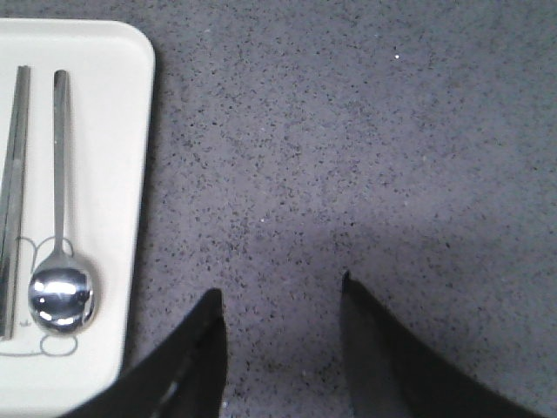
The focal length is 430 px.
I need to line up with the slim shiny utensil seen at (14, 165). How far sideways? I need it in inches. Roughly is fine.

About 7 in to the left, I think.

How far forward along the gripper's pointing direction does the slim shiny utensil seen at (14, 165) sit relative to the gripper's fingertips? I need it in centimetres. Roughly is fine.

Roughly 17 cm.

